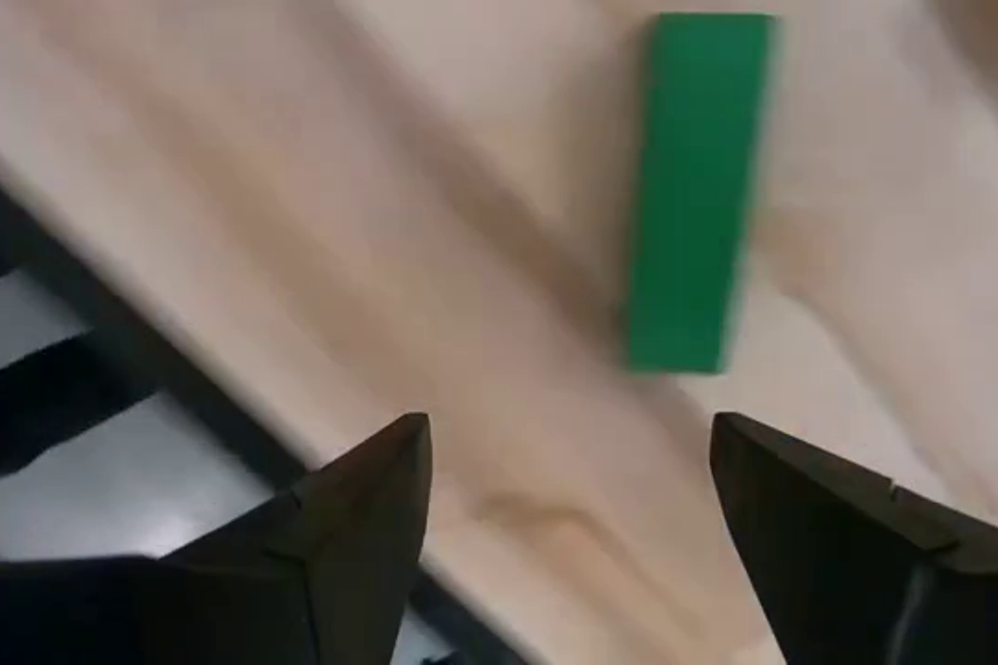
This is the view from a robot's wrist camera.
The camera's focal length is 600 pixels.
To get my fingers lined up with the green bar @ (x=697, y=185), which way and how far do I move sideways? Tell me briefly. Probably 28 mm to the right.
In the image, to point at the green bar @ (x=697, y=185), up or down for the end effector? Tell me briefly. Direction: up.
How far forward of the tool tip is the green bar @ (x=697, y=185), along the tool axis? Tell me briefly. Roughly 38 mm ahead of the tips.
